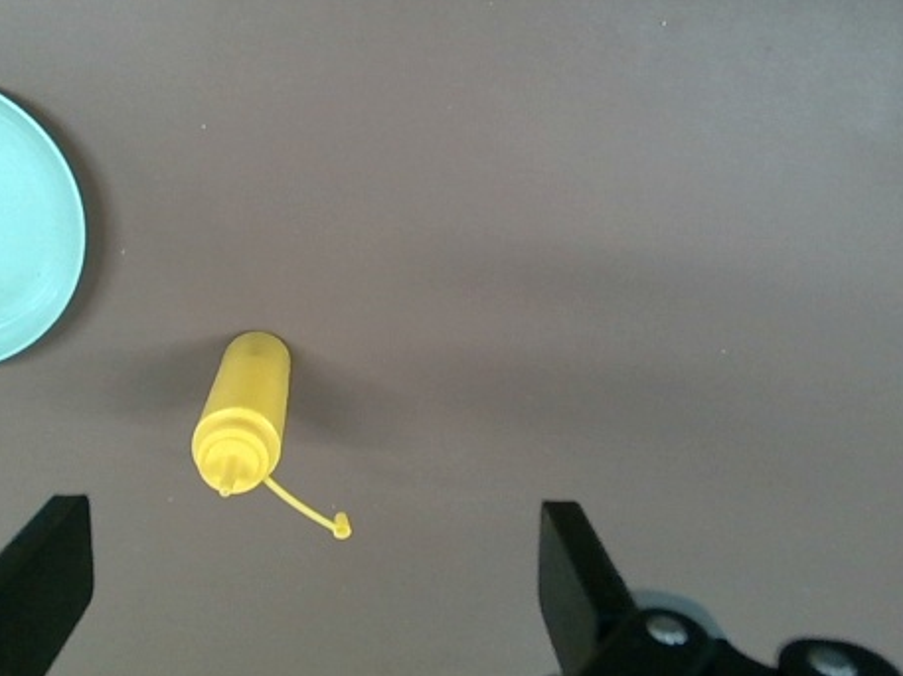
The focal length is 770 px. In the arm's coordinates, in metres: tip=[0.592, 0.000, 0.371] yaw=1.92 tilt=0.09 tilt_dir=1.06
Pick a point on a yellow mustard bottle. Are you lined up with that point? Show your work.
Yellow mustard bottle: at (238, 437)
Where the gripper would land: (318, 225)
Offset right in the image ~ -0.044 m
Offset up in the image ~ -0.087 m
Image right, in the arm's axes = (cos(yaw), sin(yaw)) = (cos(1.92), sin(1.92)) = (-0.342, 0.940)
Image up, in the arm's axes = (-sin(yaw), cos(yaw)) = (-0.940, -0.342)
Move = offset right * image right + offset up * image up = -0.044 * (-0.342, 0.940) + (-0.087) * (-0.940, -0.342) = (0.097, -0.012) m
Goal = tip + move = (0.592, 0.000) + (0.097, -0.012) = (0.689, -0.012) m
Length of the move = sqrt(0.097**2 + (-0.012)**2) = 0.098 m
Lined up (within 0.02 m)? 0.098 >= 0.02, so no
